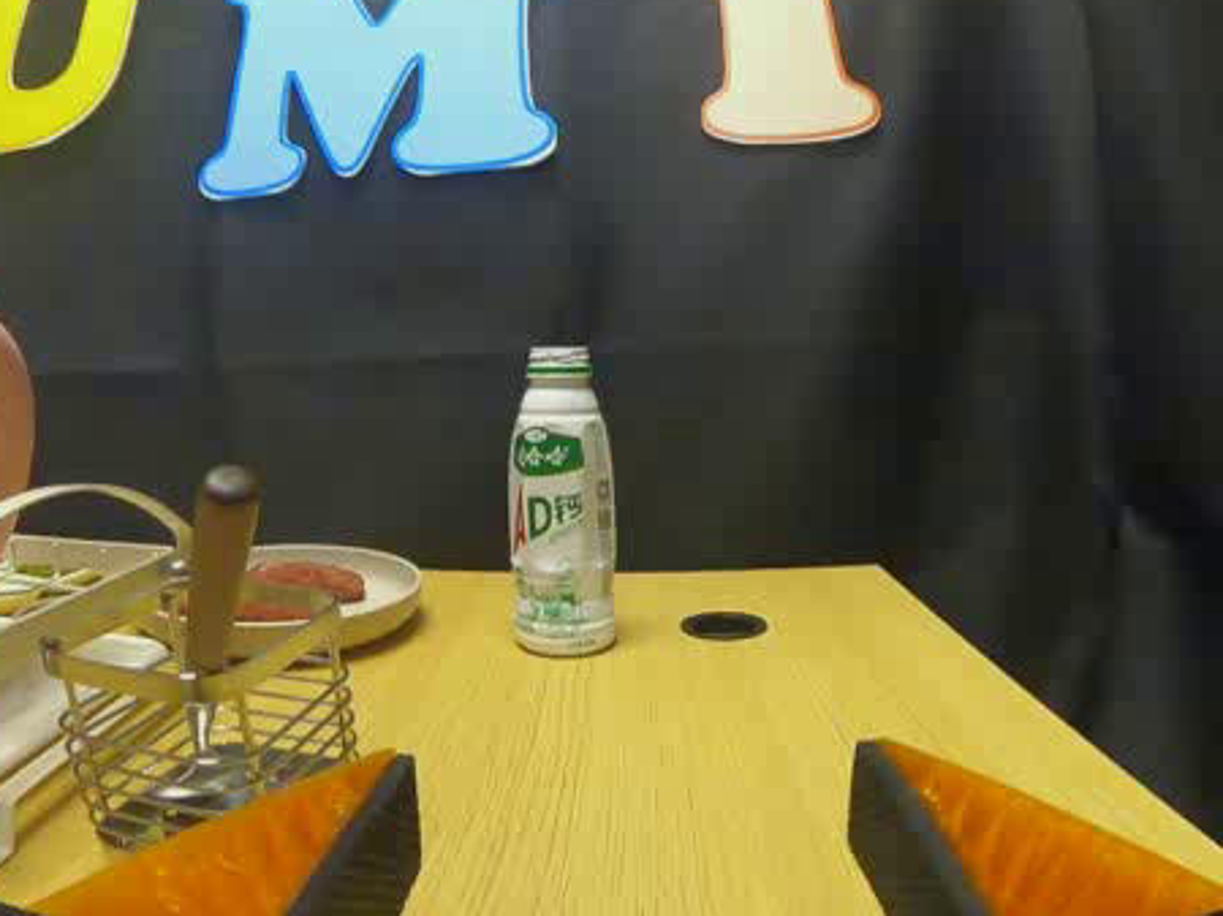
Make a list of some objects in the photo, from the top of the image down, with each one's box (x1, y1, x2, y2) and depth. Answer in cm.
- white green bottle: [508, 345, 617, 655]; 49.1 cm
- white plate: [250, 544, 421, 650]; 60.8 cm

